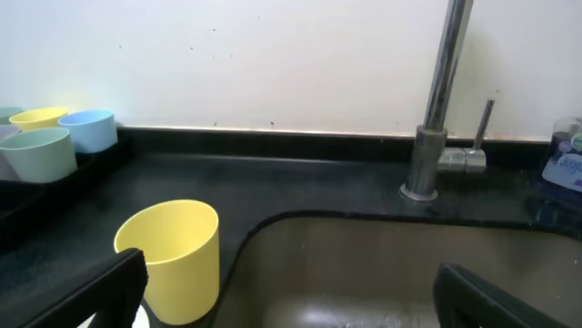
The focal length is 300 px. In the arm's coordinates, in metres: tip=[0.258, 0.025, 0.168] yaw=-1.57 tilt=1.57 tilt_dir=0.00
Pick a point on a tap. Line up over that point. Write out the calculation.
Tap: pixel (435, 118)
Where the gripper would land: below the picture
Offset right in the picture ≈ 0.170 m
Offset up in the picture ≈ 0.280 m
Picture right, in the arm's axes = (cos(yaw), sin(yaw)) = (cos(-1.57), sin(-1.57)) = (0.001, -1.000)
Picture up, in the arm's axes = (-sin(yaw), cos(yaw)) = (1.000, 0.001)
Move = offset right · picture right + offset up · picture up = 0.170 · (0.001, -1.000) + 0.280 · (1.000, 0.001) = (0.280, -0.170) m
Target = tip + move = (0.258, 0.025) + (0.280, -0.170) = (0.538, -0.145) m
Distance to move = √(0.280² + (-0.170)²) = 0.328 m
Lined up before moving (within 0.02 m)? 0.328 ≥ 0.02, so no
